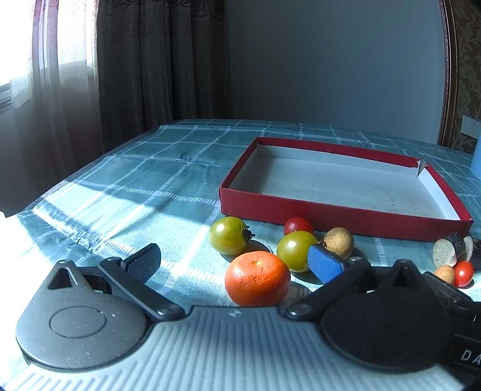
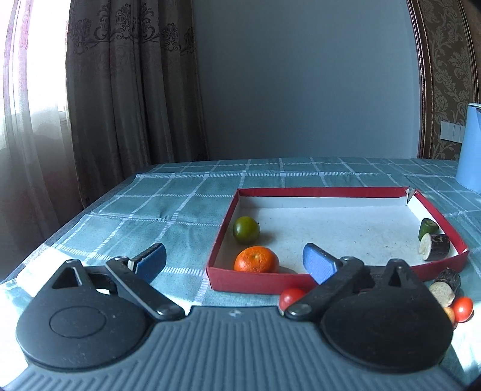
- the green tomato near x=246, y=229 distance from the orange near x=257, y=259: 2.5 inches
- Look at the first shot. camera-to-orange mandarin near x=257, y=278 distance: 5.2 inches
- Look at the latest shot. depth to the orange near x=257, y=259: 8.1 inches
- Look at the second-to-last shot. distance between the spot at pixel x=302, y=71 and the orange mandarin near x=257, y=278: 47.5 inches
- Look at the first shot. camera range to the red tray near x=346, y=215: 7.6 inches
